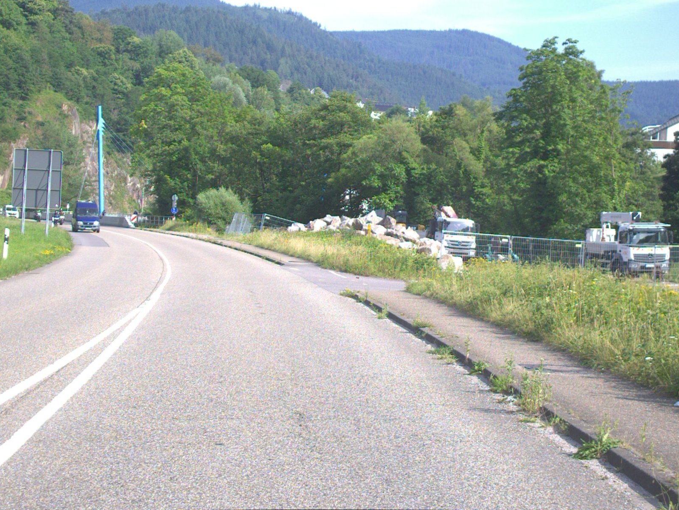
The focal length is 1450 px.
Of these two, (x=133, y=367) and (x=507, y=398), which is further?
(x=133, y=367)

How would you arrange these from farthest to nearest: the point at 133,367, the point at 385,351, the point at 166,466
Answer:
1. the point at 385,351
2. the point at 133,367
3. the point at 166,466

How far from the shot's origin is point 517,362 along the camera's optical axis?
1640 centimetres

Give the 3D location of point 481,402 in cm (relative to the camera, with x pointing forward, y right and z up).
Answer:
(1322, 129, -132)

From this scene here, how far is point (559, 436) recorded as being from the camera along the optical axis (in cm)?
1104

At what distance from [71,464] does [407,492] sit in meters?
2.37

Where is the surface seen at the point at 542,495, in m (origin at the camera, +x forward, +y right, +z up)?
(8.64, 1.21, -1.41)

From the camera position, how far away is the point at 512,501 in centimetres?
846

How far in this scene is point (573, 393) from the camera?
13.3m

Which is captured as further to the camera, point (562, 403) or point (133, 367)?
point (133, 367)

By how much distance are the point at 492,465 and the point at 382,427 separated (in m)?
1.95

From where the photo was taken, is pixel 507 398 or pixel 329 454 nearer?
pixel 329 454

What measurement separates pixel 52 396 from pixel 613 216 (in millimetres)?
68948

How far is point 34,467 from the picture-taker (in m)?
9.41

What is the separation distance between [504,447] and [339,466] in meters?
1.47

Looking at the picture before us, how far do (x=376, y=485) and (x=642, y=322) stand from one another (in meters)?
8.75

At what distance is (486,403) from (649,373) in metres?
1.97

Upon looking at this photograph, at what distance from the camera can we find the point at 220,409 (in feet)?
40.9

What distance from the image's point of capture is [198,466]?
31.1 feet

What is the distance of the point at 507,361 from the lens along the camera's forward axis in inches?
642

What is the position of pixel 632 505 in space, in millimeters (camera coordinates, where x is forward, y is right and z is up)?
(8377, 1681, -1426)

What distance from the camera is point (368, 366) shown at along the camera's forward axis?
16426 mm

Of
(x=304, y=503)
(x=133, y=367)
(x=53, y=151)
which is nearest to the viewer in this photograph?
(x=304, y=503)
